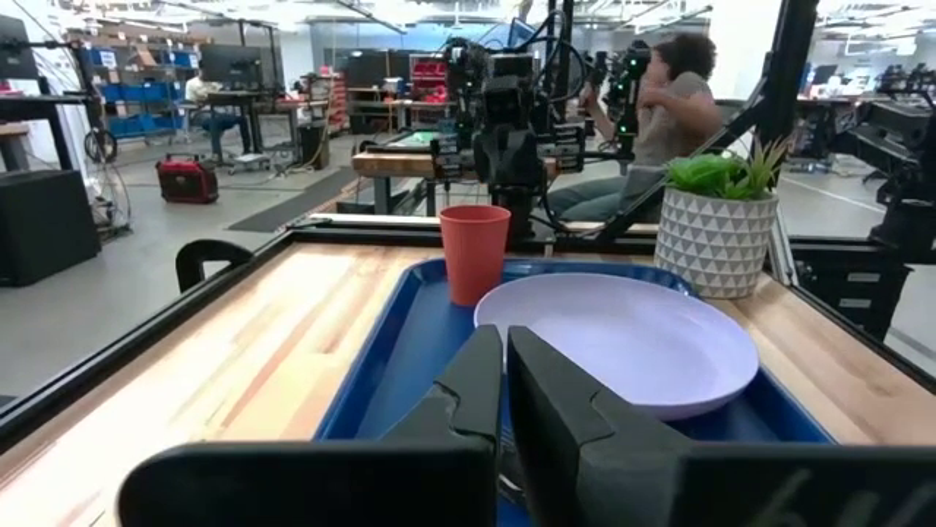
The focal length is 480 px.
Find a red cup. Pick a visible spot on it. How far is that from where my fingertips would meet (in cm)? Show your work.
Where the fingertips would meet: at (515, 350), depth ~ 11.0 cm
Red cup: at (476, 224), depth ~ 50.3 cm
Forward = object depth - fingertip depth = 50.3 - 11.0 = 39.3 cm
Right of the fingertips ~ -0.5 cm
Down from the fingertips ~ -6.4 cm
Total distance = sqrt(forward**2 + right**2 + down**2) = sqrt(39.3**2 + (-0.5)**2 + (-6.4)**2) = 39.8 cm
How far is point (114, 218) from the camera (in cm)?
364.2
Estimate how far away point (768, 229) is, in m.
0.560
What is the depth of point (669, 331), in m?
0.486
